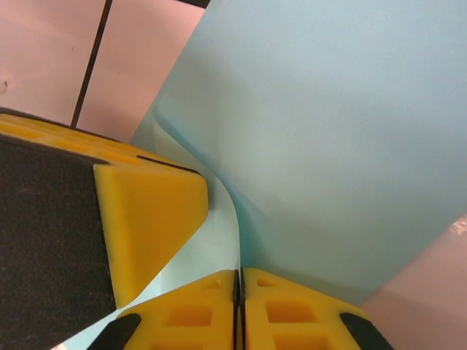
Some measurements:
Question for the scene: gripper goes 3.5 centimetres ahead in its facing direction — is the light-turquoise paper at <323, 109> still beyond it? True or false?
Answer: False.
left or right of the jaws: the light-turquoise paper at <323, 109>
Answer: Going by the photo, right.
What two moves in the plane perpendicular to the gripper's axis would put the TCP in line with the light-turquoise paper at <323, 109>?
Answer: Move the gripper 2.4 centimetres to the right and 5.3 centimetres up.
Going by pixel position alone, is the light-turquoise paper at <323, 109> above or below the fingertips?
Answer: The light-turquoise paper at <323, 109> appears above the fingertips in the 2D image.
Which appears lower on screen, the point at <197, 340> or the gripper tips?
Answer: The point at <197, 340> is lower in the picture.
